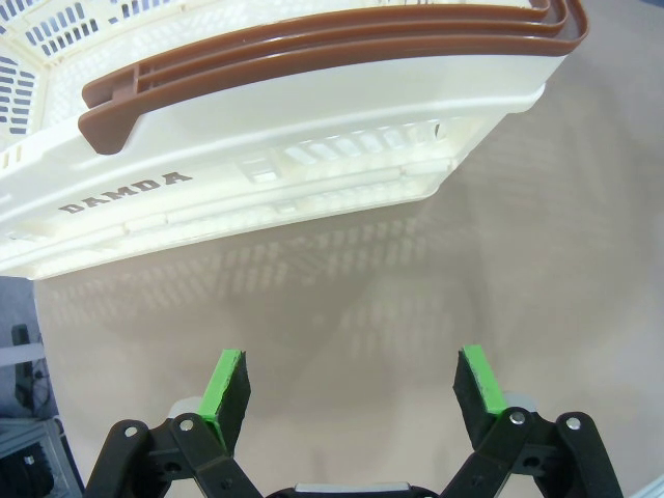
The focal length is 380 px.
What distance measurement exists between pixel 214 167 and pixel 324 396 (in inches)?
7.48

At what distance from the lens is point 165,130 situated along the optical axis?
3.95 inches

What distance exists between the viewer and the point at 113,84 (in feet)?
0.271

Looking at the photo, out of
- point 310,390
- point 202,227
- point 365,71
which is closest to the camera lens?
point 365,71

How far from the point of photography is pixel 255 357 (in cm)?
27.5

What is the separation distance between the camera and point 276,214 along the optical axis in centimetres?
25.7

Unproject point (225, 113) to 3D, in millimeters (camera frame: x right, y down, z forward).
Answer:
(-30, -41, 100)

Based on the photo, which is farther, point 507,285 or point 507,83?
point 507,285

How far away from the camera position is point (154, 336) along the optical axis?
27.8 cm

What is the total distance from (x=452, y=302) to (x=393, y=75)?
21.3 cm

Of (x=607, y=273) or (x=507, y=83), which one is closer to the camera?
(x=507, y=83)

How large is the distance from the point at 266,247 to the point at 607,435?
14.16 inches

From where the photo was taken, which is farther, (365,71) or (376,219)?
(376,219)

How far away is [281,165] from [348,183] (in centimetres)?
4.3

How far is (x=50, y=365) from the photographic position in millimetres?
278

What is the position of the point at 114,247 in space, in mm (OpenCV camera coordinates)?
(-163, -6, 251)

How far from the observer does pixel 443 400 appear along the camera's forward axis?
26.9 cm

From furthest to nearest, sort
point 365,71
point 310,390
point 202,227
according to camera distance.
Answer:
point 310,390
point 202,227
point 365,71

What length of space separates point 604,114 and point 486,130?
0.254 meters

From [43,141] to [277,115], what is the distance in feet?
0.253

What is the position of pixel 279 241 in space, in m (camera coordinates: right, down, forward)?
(-0.039, -0.011, 0.283)

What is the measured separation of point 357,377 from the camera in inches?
10.72

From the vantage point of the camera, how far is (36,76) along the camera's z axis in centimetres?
28.5
